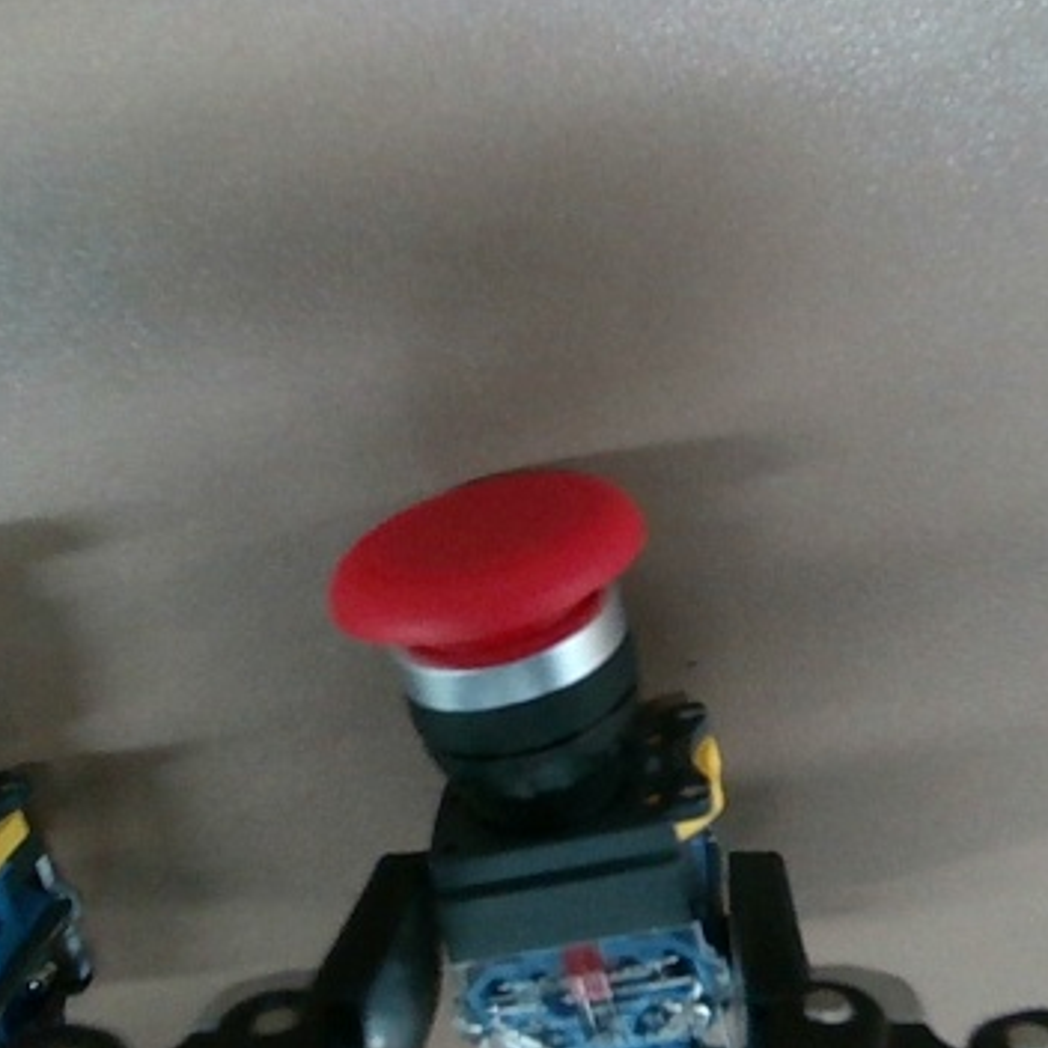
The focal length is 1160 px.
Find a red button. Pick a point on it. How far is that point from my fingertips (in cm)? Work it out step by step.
Where the fingertips would meet: at (580, 912), depth ≈ 16.4 cm
Red button: at (492, 570), depth ≈ 13.5 cm
Forward = object depth - fingertip depth = 13.5 - 16.4 = -2.9 cm
Right of the fingertips ≈ -0.8 cm
Down from the fingertips ≈ -5.1 cm
Total distance = √(forward² + right² + down²) = √((-2.9)² + (-0.8)² + (-5.1)²) = 5.9 cm
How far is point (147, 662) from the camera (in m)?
0.17
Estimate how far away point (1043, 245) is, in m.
0.15
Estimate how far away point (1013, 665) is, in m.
0.17
